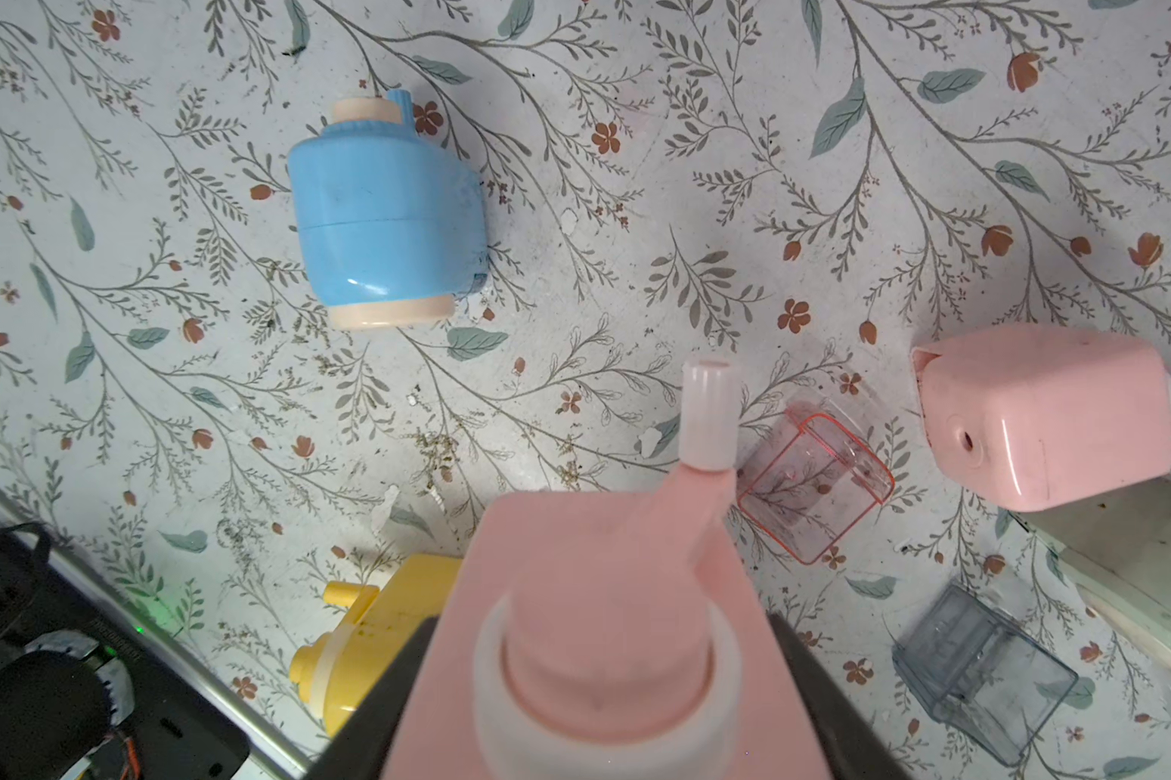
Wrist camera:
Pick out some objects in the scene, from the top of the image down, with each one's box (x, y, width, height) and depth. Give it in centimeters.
blue toy kettle: [288, 90, 200, 240]; 18.3 cm
clear red-rimmed plastic cup: [737, 387, 158, 178]; 27.5 cm

